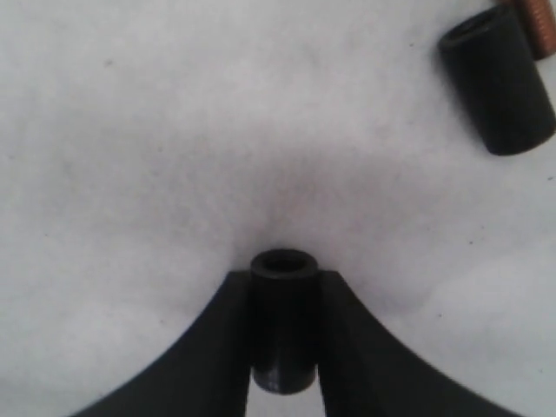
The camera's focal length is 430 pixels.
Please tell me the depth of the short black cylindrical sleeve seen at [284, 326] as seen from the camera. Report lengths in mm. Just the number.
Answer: 103
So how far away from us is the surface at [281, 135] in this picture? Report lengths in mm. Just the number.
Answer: 114
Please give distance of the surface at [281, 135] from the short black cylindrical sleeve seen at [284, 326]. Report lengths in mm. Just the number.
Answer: 48
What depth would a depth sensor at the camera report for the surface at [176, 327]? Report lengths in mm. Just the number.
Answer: 123
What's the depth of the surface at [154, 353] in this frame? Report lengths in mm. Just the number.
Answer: 124
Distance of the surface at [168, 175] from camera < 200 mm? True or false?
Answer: true
